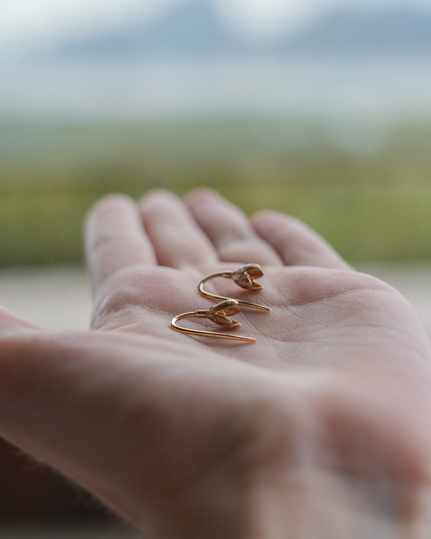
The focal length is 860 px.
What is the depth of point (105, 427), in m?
0.217
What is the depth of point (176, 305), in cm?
26.1
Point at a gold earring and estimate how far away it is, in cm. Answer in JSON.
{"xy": [215, 317], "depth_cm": 25.8}
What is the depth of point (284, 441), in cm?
20.8
